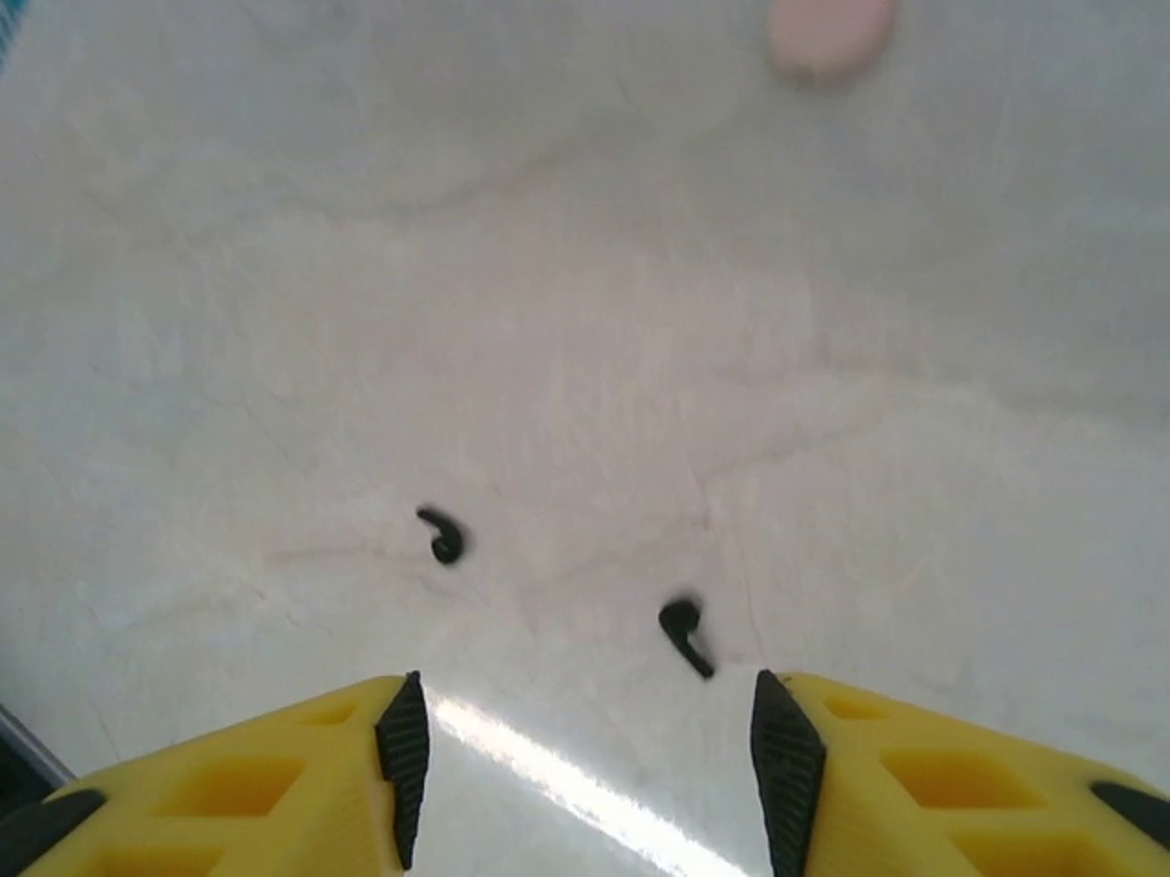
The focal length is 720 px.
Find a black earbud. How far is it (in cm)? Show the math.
Position in the image: (441, 536)
Opposite edges: (416, 509), (463, 556)
Apparent span = √((463 − 416)² + (556 − 509)²) = 66 px
Physical span ≈ 3.3 cm
Depth = focal length × physical span / apparent span = 720 × 3.3 / 66 = 36.0 cm
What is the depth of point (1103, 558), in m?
0.241
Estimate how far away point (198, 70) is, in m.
0.452
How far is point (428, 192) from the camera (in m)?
0.370
